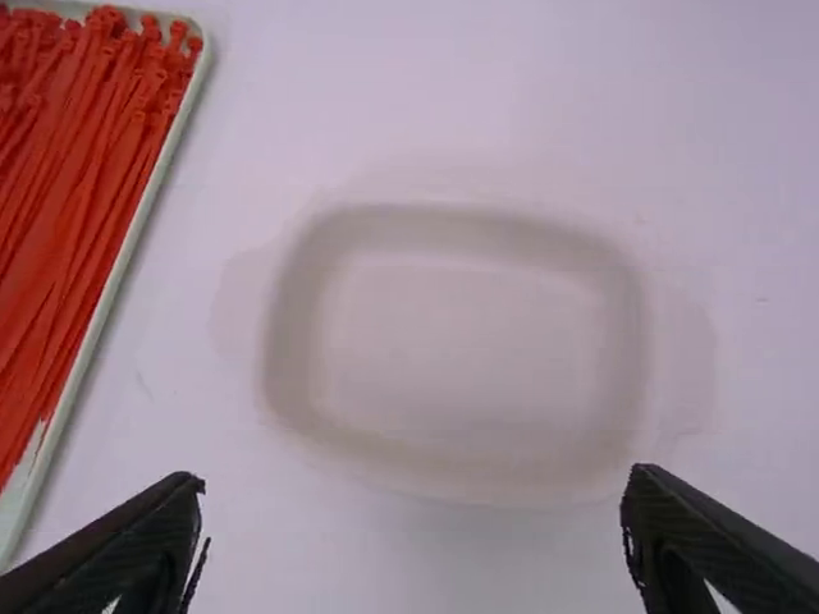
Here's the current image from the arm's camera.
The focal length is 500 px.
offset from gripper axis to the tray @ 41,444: left by 20.6 cm and down by 11.3 cm
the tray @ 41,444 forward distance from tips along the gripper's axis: 14.5 cm
